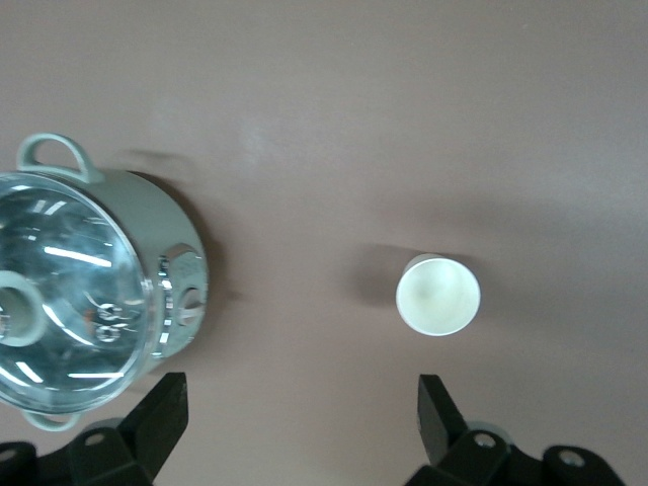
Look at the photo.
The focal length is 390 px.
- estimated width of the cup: 0.078 m
